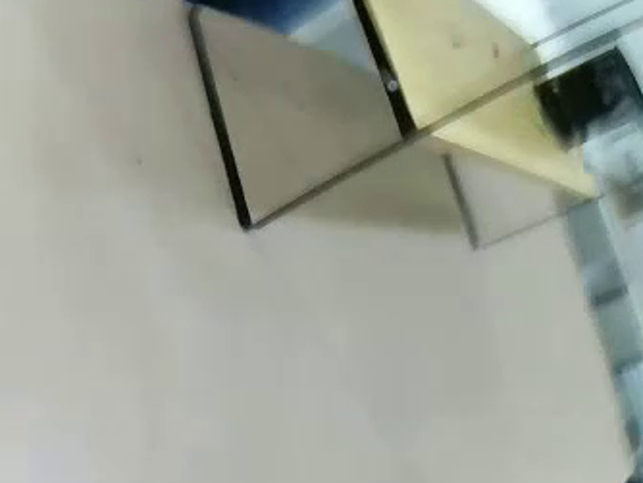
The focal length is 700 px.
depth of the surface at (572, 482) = 83.2 centimeters
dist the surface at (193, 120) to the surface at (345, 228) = 17.8 centimeters
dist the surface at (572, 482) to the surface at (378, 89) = 55.5 centimeters
